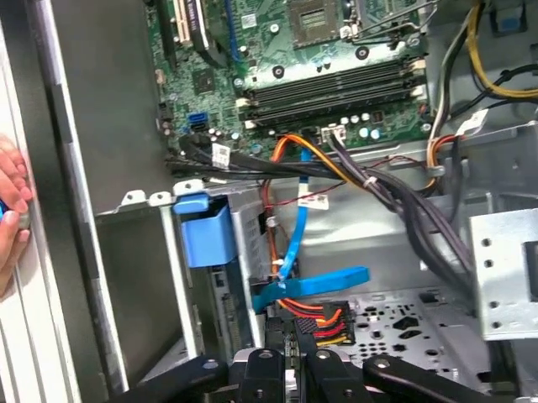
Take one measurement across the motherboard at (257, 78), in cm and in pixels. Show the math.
Physical span ≈ 24.0 cm
Edge pixels: (156, 78), (425, 78)
Span in pixels = 425 - 156 = 269 px
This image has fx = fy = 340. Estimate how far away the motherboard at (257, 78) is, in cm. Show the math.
Distance = focal length · physical span / span in pixels = 340 · 24.0 / 269 = 30.3 cm
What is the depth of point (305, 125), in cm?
29.8
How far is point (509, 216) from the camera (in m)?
0.150
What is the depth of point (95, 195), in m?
0.201
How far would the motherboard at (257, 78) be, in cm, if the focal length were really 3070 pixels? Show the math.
Distance = focal length · physical span / span in pixels = 3070 · 24.0 / 269 = 273.9 cm
